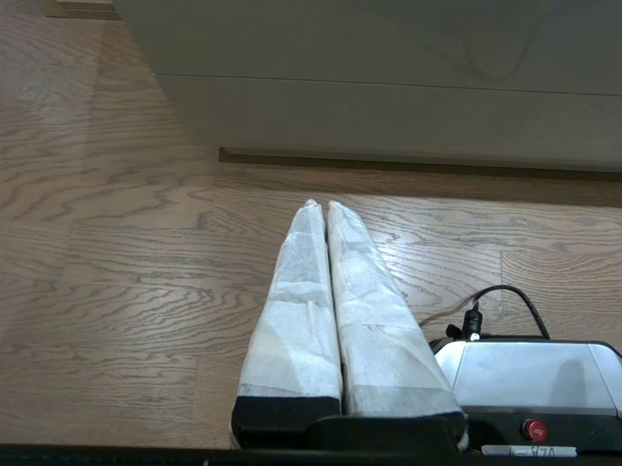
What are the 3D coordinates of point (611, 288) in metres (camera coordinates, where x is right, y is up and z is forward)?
(0.623, -0.117, 0.908)

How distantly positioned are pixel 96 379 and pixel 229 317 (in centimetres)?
29.6

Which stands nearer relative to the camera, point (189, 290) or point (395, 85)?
point (395, 85)

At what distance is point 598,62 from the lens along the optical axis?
544 mm

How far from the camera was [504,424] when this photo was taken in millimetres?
607

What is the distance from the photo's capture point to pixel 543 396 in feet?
2.02

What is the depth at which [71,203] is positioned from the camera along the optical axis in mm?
906

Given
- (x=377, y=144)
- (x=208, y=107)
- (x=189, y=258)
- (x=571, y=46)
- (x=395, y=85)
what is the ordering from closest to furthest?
(x=571, y=46) < (x=395, y=85) < (x=208, y=107) < (x=377, y=144) < (x=189, y=258)

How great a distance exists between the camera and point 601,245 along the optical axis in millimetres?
928

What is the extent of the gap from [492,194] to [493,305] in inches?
9.51

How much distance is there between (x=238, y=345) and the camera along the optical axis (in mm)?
855

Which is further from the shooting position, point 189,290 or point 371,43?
point 189,290

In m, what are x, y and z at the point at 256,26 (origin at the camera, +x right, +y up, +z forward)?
(-0.065, 0.245, 0.500)

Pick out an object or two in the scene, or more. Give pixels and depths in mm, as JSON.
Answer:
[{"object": "wood-grain floor", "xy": [32, 259], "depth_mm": 877}]

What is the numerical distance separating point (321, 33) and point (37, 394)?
861mm

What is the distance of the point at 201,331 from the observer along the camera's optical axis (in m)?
0.86

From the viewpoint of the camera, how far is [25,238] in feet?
2.90

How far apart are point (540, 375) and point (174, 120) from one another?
0.86 m
